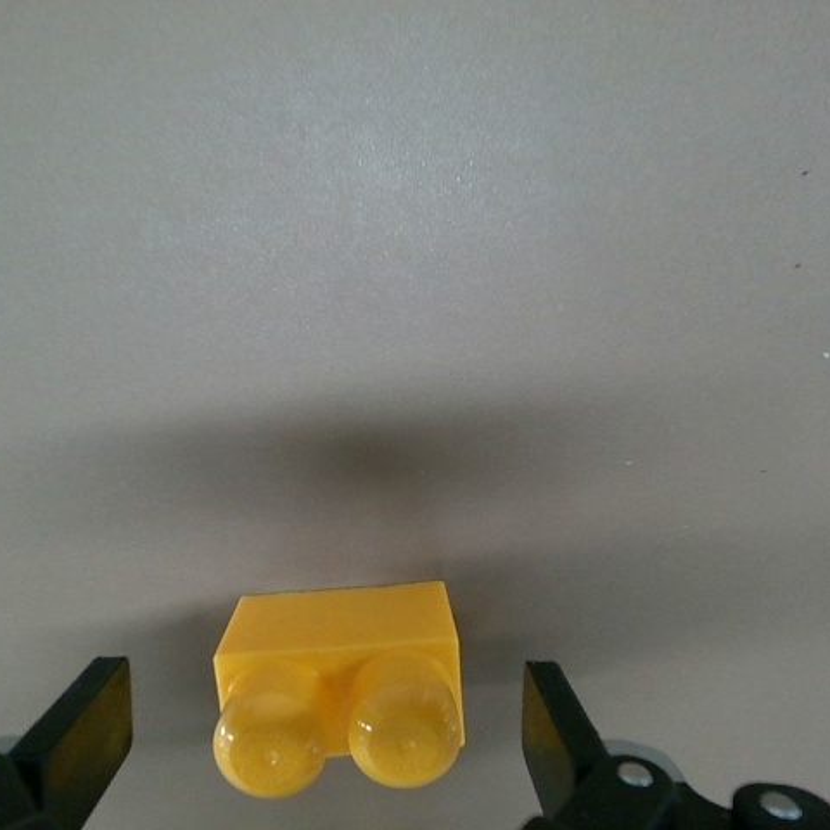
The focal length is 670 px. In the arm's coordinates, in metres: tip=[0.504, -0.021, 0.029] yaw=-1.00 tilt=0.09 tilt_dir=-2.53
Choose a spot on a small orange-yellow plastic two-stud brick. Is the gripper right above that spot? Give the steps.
Small orange-yellow plastic two-stud brick: at (350, 670)
Going straight down, the gripper lands at: (330, 672)
Error right in the picture ≈ 0.004 m
Error up in the picture ≈ 0.000 m
Picture right, in the arm's axes = (cos(yaw), sin(yaw)) = (cos(-1.00), sin(-1.00)) = (0.540, -0.841)
Picture up, in the arm's axes = (-sin(yaw), cos(yaw)) = (0.841, 0.540)
Move = error right × picture right + error up × picture up = 0.004 × (0.540, -0.841) + 0.000 × (0.841, 0.540) = (0.002, -0.003) m
Target = tip + move = (0.504, -0.021) + (0.002, -0.003) = (0.506, -0.024) m
Length of the move = √(0.002² + (-0.003)²) = 0.004 m
Lined up (within 0.02 m)? 0.004 < 0.02, so yes
